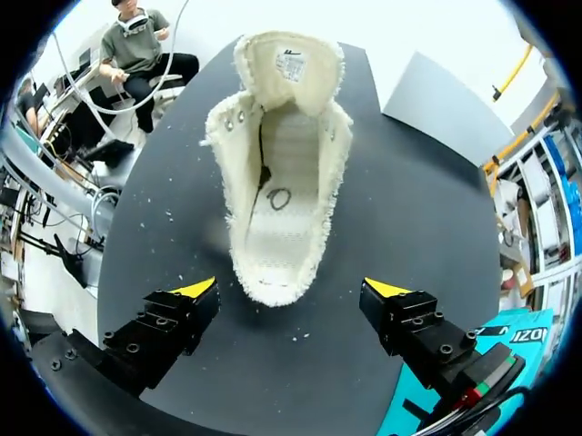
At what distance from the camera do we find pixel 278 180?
19.4 cm

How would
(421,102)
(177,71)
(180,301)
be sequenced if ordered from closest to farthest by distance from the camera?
(180,301) < (421,102) < (177,71)

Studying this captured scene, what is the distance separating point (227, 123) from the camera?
12.1 cm

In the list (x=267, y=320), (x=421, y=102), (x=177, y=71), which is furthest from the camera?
(x=177, y=71)

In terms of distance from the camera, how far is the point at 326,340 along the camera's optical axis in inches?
6.11

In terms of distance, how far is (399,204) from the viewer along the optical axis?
8.39 inches

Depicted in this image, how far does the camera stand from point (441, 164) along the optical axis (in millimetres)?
253

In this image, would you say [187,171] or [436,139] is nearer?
[187,171]

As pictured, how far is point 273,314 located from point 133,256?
0.170 meters

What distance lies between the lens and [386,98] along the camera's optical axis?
0.256 metres

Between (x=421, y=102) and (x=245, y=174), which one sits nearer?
(x=245, y=174)

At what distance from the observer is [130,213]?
0.578ft

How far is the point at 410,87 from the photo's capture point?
0.208 metres

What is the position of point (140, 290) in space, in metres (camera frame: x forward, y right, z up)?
(0.150, -0.165, -0.082)

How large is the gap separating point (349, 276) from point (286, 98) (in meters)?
0.185

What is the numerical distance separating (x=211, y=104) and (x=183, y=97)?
0.072 meters

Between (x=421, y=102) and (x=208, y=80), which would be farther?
(x=208, y=80)

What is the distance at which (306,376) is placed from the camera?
14.0 cm

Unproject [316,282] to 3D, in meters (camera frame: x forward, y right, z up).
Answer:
(0.175, 0.023, -0.063)

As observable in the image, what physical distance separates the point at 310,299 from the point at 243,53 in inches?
8.69

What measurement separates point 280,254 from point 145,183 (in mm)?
193

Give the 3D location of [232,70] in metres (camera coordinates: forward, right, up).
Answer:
(0.289, -0.118, 0.289)

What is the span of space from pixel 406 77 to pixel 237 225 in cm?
30.9
